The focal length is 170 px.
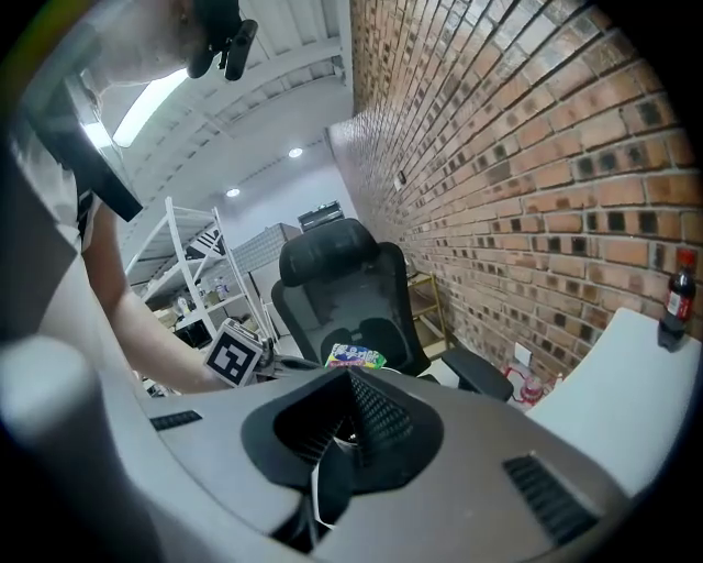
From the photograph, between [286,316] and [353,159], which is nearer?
[286,316]

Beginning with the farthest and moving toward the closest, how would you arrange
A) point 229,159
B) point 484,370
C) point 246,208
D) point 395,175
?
1. point 246,208
2. point 229,159
3. point 395,175
4. point 484,370

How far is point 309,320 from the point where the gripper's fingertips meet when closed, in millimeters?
520

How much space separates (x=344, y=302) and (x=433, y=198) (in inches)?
29.55

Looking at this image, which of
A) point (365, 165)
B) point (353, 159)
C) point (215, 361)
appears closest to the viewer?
point (215, 361)

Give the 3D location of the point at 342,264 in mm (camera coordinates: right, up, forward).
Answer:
(-28, 62, 563)

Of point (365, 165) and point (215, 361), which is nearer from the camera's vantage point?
point (215, 361)

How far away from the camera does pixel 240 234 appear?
5.073 metres

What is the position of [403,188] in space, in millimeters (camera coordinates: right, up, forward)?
(394, 695, 1102)

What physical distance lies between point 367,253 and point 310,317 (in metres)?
0.309

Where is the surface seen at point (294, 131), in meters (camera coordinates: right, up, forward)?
(-1.514, 4.140, 3.497)

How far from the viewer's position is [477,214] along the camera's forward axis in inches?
21.24

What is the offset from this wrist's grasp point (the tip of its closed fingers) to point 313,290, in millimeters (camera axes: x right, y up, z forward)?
(-125, 23, 481)

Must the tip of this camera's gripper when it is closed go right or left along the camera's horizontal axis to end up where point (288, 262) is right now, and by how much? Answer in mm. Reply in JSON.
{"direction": "left", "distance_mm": 201}

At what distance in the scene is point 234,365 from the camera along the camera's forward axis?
169 mm

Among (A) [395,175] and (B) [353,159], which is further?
(B) [353,159]

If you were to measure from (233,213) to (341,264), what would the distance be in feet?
21.239

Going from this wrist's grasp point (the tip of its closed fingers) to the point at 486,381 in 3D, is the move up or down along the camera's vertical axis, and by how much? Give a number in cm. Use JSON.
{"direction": "down", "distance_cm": 17.9}

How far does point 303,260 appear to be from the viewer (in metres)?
0.551

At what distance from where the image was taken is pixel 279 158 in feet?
14.655

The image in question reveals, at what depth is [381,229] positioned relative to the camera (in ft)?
7.823

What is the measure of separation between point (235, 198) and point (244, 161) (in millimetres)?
1523

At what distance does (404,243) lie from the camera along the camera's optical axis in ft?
5.316

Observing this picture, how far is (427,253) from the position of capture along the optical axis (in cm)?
117.4

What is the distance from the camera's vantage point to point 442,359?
0.444 meters

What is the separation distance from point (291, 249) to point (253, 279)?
7.952ft

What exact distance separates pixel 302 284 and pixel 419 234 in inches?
39.51
